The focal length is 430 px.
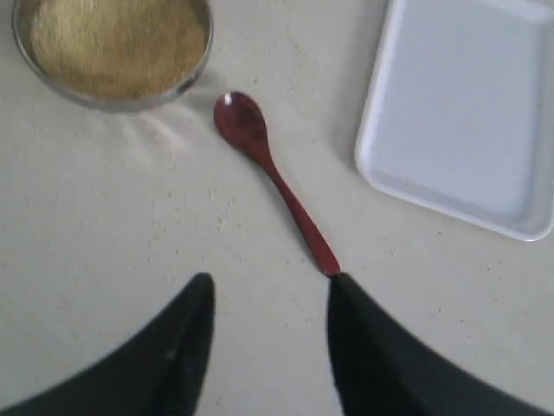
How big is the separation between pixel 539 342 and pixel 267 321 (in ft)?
0.800

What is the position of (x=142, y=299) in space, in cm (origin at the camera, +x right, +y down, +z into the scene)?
(-10.0, 8.2, 32.3)

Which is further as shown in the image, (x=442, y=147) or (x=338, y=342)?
(x=442, y=147)

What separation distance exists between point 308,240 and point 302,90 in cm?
14.1

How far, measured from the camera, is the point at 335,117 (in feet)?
1.296

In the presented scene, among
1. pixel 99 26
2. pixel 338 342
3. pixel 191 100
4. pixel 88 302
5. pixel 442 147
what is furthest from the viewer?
pixel 442 147

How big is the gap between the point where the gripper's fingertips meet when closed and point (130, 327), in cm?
23.4

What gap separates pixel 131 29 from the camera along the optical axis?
34.5 centimetres

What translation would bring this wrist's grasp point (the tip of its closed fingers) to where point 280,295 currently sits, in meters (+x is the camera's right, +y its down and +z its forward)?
(0.005, 0.053, 0.224)

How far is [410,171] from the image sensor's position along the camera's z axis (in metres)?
0.394

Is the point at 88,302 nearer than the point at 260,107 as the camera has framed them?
Yes

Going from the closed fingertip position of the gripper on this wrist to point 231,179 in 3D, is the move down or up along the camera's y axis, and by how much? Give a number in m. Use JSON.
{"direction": "up", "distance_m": 0.040}

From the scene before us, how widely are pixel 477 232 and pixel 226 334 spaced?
0.241m

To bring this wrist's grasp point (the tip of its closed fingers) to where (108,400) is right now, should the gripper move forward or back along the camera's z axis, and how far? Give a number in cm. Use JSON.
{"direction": "back", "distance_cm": 5.9}

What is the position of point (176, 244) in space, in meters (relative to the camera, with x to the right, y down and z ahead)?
(-0.079, 0.043, 0.338)

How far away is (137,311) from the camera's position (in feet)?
1.051

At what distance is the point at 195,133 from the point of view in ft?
1.201

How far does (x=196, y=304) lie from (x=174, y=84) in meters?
0.254

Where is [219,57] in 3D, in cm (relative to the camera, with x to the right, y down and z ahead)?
(-5.1, -12.1, 39.1)

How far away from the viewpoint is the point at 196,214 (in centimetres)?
34.7

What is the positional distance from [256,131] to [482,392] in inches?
12.34

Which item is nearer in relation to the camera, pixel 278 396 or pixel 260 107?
pixel 278 396

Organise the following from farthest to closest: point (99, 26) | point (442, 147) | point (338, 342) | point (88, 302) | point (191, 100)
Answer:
point (442, 147), point (191, 100), point (99, 26), point (88, 302), point (338, 342)

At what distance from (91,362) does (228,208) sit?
5.88 inches

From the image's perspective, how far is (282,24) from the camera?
0.413m

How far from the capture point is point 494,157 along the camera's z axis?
415 mm

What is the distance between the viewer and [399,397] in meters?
0.065
